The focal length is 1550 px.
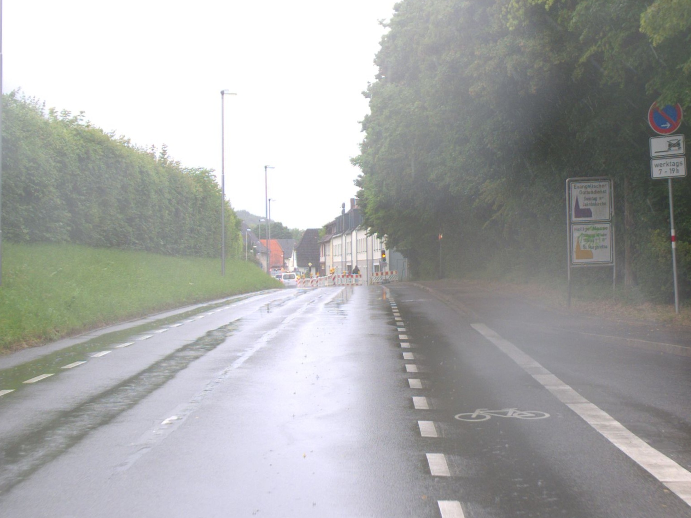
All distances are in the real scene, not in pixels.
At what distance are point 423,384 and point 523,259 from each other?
3681 centimetres

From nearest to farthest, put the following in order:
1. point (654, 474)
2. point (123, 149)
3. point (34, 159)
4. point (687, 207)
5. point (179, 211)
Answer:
point (654, 474)
point (687, 207)
point (34, 159)
point (123, 149)
point (179, 211)

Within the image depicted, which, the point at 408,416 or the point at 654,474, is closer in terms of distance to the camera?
the point at 654,474

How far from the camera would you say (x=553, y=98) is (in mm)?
29964

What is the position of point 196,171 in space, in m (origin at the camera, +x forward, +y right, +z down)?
(67.36, -6.48, -3.80)

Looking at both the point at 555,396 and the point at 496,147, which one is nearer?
the point at 555,396

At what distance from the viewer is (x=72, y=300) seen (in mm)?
27560

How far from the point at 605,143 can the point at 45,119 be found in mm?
13729

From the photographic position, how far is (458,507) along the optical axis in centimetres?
876

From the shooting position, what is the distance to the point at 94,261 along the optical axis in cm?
3598

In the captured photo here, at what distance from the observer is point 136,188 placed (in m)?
51.4

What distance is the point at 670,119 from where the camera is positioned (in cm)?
2505

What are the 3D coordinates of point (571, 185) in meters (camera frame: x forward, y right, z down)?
(32.06, 4.67, -1.52)

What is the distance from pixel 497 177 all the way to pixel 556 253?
3217mm

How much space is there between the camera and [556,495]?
9.24 m

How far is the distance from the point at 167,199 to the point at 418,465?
49.3 meters

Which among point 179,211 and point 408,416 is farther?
point 179,211

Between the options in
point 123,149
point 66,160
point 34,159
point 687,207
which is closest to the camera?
point 687,207

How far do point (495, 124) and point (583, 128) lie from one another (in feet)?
14.5

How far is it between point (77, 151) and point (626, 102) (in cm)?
1680

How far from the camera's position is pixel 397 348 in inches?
823

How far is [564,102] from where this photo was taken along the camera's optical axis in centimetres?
3003

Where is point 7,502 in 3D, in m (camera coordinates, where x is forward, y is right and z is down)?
(8.74, -1.90, 1.36)
